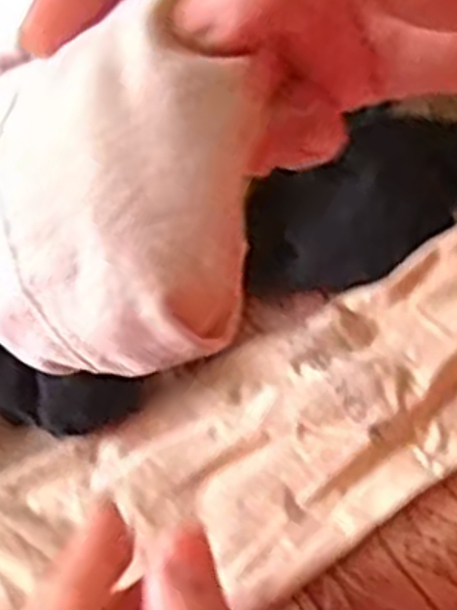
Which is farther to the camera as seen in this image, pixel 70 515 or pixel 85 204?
pixel 70 515

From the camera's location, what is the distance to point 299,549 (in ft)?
1.11

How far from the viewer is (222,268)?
0.23 metres

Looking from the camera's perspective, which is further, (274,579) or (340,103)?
(274,579)

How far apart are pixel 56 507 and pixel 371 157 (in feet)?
0.56

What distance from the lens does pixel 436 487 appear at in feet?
1.14

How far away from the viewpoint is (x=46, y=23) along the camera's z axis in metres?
0.26

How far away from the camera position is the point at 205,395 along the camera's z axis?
0.37 meters

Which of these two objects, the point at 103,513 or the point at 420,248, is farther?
the point at 420,248

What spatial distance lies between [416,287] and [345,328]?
3.1cm

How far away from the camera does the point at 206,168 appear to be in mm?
225

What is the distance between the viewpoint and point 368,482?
1.142ft

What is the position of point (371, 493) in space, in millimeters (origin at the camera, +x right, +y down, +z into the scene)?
(50, 66, 346)

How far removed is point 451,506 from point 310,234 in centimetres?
11.2

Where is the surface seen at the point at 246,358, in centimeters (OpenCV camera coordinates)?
(0.7, 2.0, 37.5)

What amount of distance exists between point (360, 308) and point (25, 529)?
0.483 feet

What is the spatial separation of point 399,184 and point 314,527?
5.30 inches

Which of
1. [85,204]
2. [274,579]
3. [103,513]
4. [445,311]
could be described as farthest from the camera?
[445,311]

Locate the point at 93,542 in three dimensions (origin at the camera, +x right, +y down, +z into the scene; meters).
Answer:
(-0.037, 0.065, 0.274)

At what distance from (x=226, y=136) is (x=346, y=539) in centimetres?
16.4

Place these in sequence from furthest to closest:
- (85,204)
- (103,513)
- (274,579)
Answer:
(274,579) > (103,513) > (85,204)

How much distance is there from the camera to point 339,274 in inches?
15.06

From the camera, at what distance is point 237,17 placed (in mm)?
228
